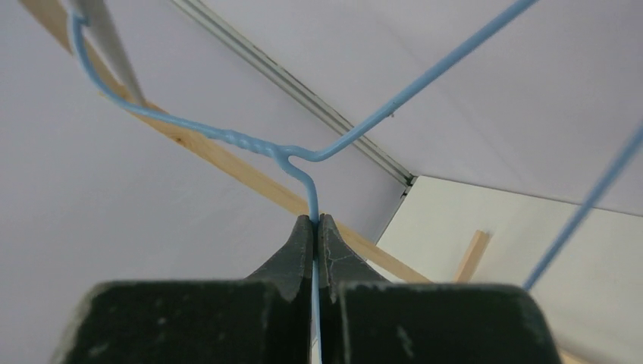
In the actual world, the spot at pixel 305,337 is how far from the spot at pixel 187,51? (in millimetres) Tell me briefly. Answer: I'd say 756mm.
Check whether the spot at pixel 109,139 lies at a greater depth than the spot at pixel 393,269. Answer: Yep.
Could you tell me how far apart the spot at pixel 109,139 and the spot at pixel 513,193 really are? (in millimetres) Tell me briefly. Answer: Looks like 798mm.
